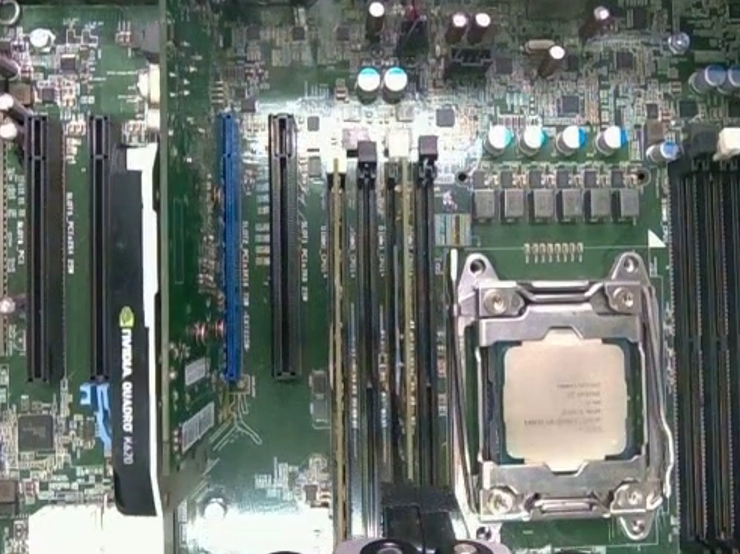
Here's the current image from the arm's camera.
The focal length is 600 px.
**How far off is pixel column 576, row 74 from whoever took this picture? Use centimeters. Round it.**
22

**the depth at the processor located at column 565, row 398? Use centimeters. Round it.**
20

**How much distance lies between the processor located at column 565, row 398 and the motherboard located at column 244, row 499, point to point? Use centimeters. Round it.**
12

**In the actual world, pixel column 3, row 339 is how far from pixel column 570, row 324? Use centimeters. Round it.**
19

